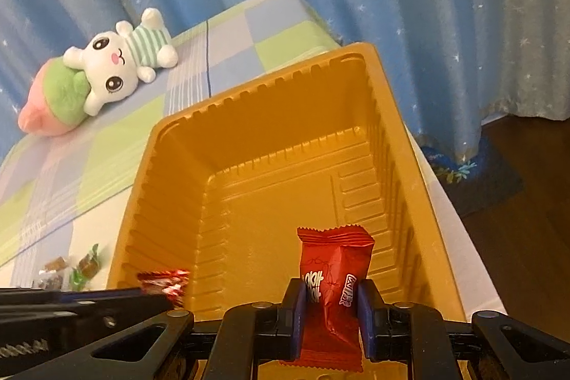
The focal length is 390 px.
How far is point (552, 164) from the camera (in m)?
1.092
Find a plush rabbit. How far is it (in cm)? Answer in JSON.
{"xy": [117, 75], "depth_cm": 52.7}
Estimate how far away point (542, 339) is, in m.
0.072
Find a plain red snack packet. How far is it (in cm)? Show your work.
Position in the image: (335, 273)
Endpoints: (322, 368), (338, 227)
Size in the image = sqrt((338 - 322)^2 + (368 - 227)^2) = 142 px
True size ≈ 5.5 cm
Depth = focal length * true size / size in the image = 390 * 5.5 / 142 = 15.1 cm
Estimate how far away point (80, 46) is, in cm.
71.8
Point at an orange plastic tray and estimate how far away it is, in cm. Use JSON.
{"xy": [386, 129], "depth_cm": 22.7}
